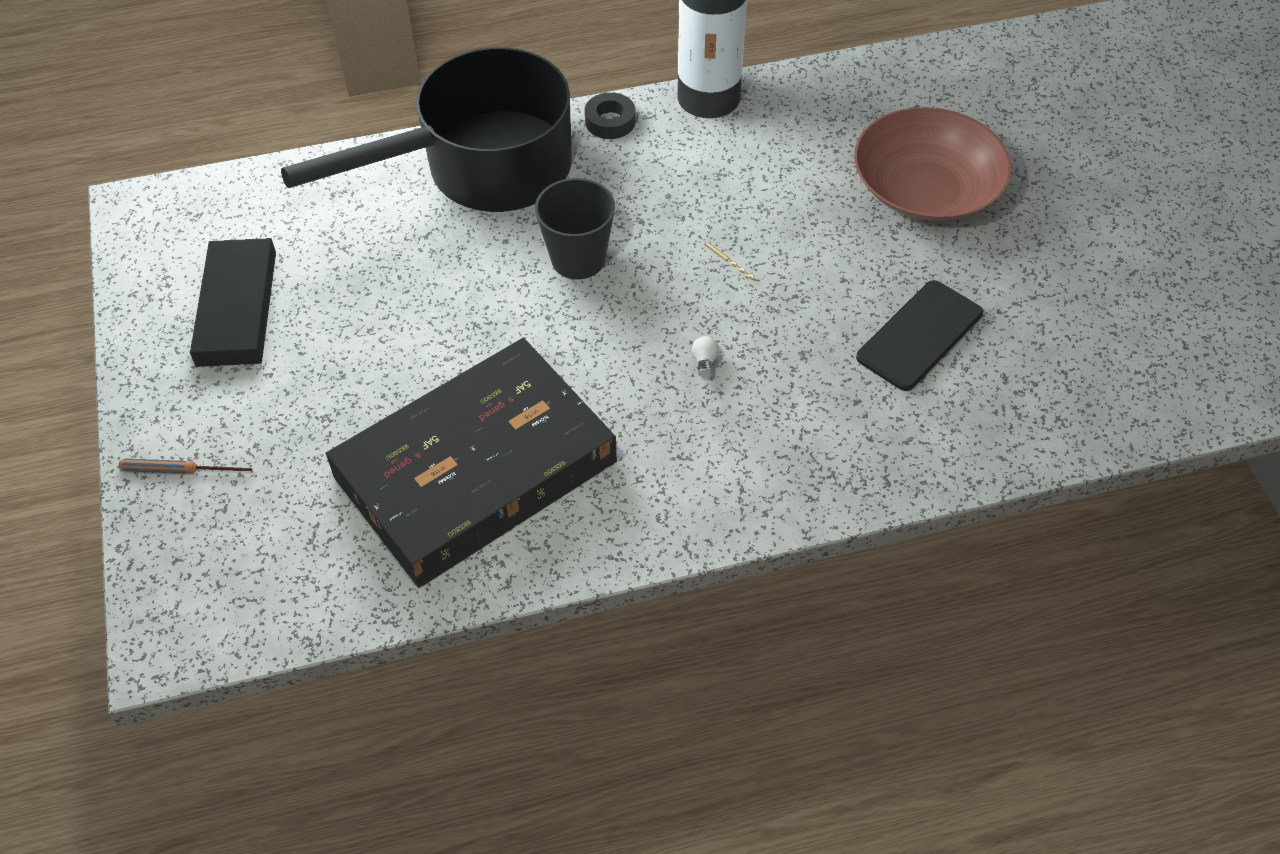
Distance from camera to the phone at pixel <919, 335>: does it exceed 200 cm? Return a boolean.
false
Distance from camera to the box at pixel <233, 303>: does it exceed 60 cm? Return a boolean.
true
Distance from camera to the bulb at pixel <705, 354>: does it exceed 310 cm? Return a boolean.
false
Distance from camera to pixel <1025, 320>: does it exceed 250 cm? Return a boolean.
false
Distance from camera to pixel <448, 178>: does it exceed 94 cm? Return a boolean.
true
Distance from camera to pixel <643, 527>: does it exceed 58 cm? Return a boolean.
true
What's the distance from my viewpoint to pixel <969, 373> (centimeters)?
140
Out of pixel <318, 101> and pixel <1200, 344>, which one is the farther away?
pixel <318, 101>
